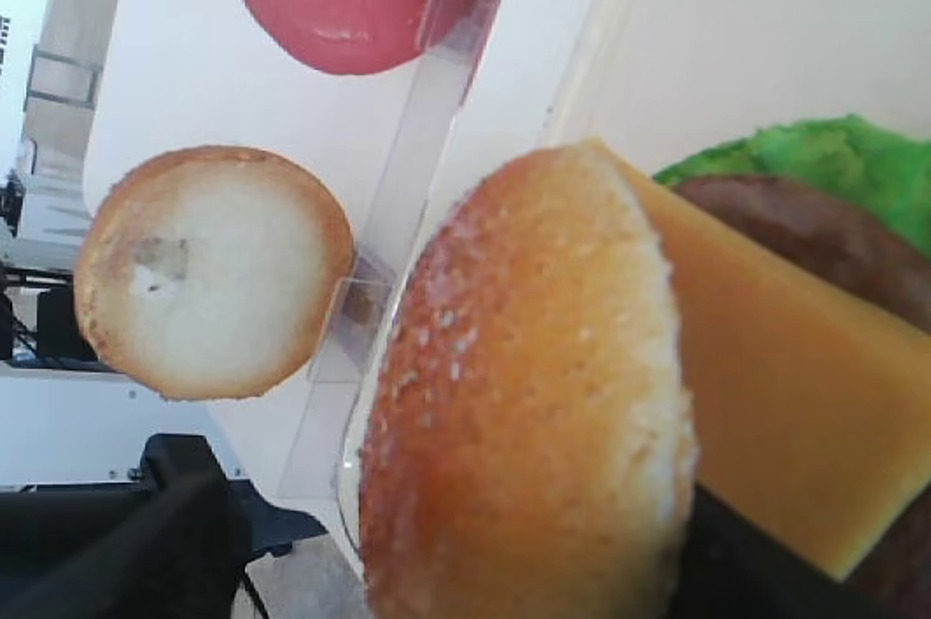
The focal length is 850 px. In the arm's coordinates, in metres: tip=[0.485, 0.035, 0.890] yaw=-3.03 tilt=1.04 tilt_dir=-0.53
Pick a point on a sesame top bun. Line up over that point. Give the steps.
Sesame top bun: at (527, 436)
Spot straight below the gripper: (808, 522)
Gap right in the picture ~ 0.029 m, after correcting for the viewing angle (in raw pixels, the point is left of the landing spot)
Gap up in the picture ~ 0.012 m
Picture right, in the arm's axes = (cos(yaw), sin(yaw)) = (cos(-3.03), sin(-3.03)) = (-0.994, -0.111)
Picture up, in the arm's axes = (-sin(yaw), cos(yaw)) = (0.111, -0.994)
Move = gap right * picture right + gap up * picture up = 0.029 * (-0.994, -0.111) + 0.012 * (0.111, -0.994) = (-0.027, -0.015) m
Target = tip + move = (0.485, 0.035) + (-0.027, -0.015) = (0.458, 0.020) m
Length of the move = sqrt((-0.027)**2 + (-0.015)**2) = 0.031 m
Lined up already (within 0.02 m)? 0.031 >= 0.02, so no
